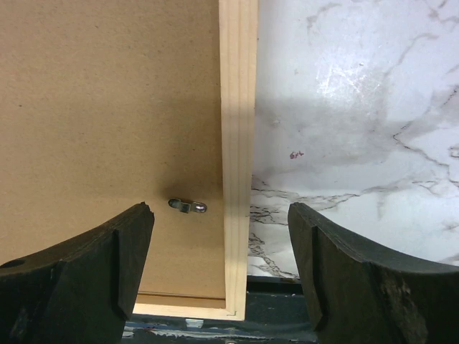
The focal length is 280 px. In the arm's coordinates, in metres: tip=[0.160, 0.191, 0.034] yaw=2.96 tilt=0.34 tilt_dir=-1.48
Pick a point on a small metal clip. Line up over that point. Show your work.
Small metal clip: pixel (196, 207)
Going straight down, the gripper lands at: (221, 203)
Offset right in the picture ≈ -0.015 m
Offset up in the picture ≈ -0.010 m
Picture right, in the arm's axes = (cos(yaw), sin(yaw)) = (cos(2.96), sin(2.96)) = (-0.984, 0.181)
Picture up, in the arm's axes = (-sin(yaw), cos(yaw)) = (-0.181, -0.984)
Move = offset right * picture right + offset up * picture up = -0.015 * (-0.984, 0.181) + (-0.010) * (-0.181, -0.984) = (0.017, 0.007) m
New position = tip + move = (0.160, 0.191) + (0.017, 0.007) = (0.177, 0.198) m
Length of the move = sqrt(0.017^2 + 0.007^2) = 0.018 m
Lined up already (within 0.02 m)? 0.018 < 0.02, so yes
